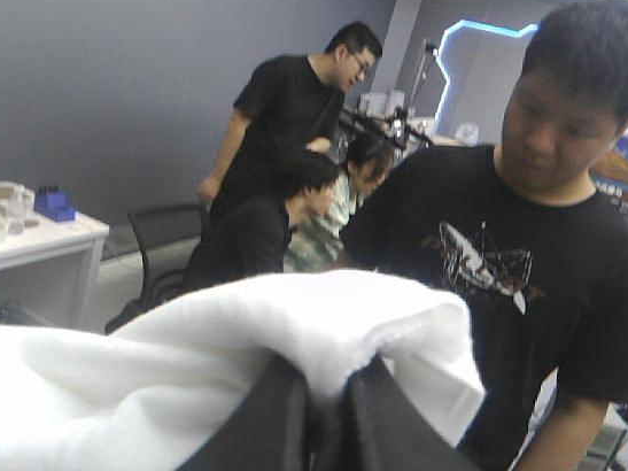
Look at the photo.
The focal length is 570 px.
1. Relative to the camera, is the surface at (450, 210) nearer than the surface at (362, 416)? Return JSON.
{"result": false}
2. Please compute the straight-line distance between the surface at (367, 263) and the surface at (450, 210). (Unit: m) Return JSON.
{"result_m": 0.201}
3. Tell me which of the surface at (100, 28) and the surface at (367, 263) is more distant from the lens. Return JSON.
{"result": "surface at (100, 28)"}
